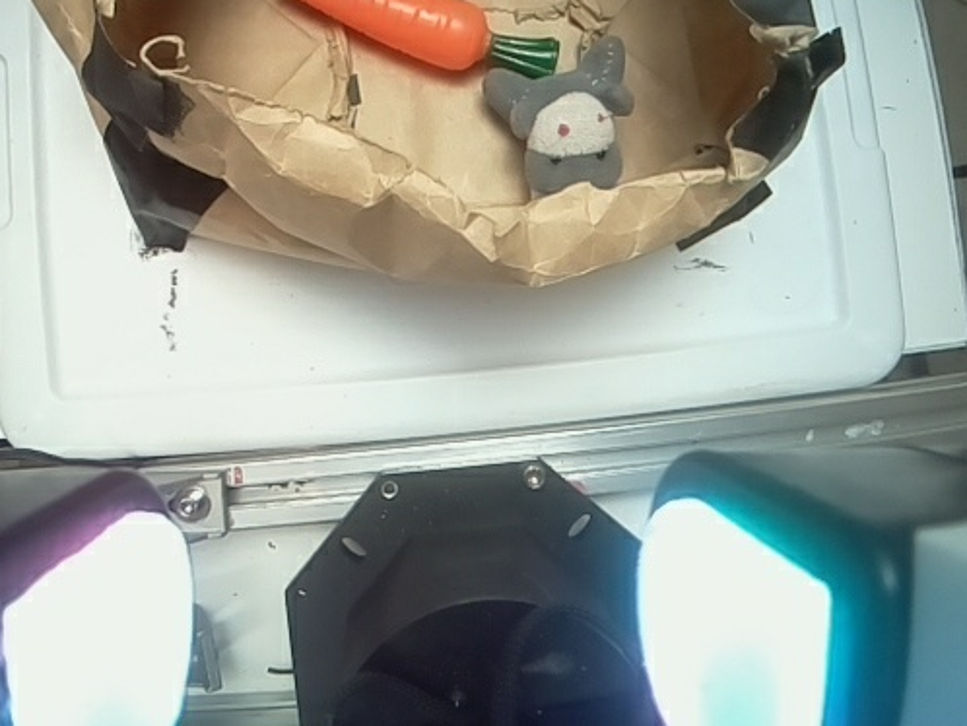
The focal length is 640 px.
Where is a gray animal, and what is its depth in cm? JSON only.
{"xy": [575, 113], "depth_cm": 23.8}
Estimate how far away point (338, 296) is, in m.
0.289
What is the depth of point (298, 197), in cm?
17.8
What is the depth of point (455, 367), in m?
0.286
